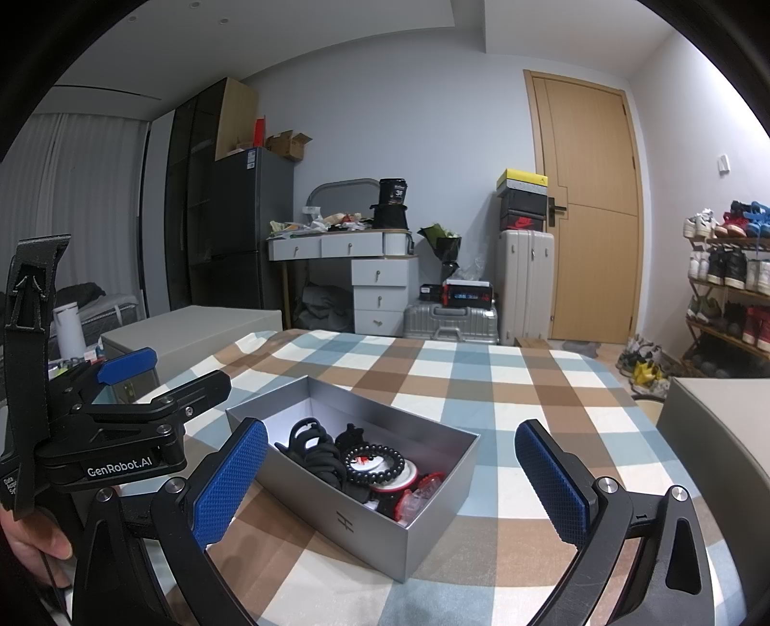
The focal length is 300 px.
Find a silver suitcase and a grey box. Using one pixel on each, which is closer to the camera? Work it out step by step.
Silver suitcase: at (426, 320), depth: about 146.0 cm
Grey box: at (394, 548), depth: about 12.9 cm
Comparison: 12.9 < 146.0
Closer to the camera: grey box
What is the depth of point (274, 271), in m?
1.995
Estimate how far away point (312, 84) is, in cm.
182.8
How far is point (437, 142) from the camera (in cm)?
179.1
